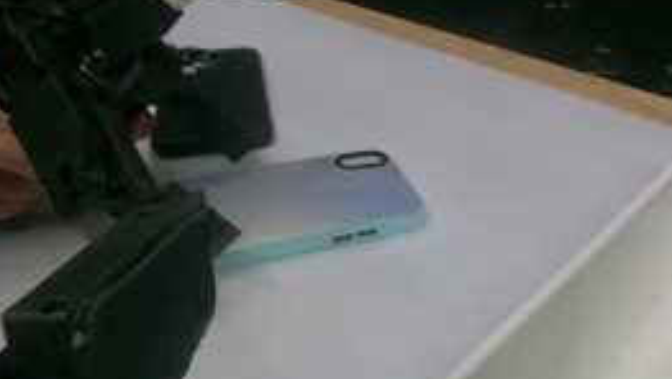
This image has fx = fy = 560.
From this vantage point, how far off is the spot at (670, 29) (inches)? Looks like 59.7 in.
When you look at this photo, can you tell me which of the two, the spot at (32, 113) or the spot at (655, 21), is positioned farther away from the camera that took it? The farther one is the spot at (655, 21).
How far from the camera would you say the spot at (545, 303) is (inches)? 4.8 in.
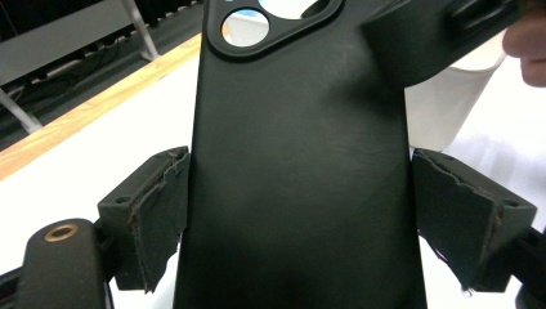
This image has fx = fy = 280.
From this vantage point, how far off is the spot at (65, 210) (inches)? Looks like 10.7 in.
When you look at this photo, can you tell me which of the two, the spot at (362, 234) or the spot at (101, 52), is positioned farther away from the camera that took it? The farther one is the spot at (101, 52).
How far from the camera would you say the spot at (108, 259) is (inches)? 2.5 in.
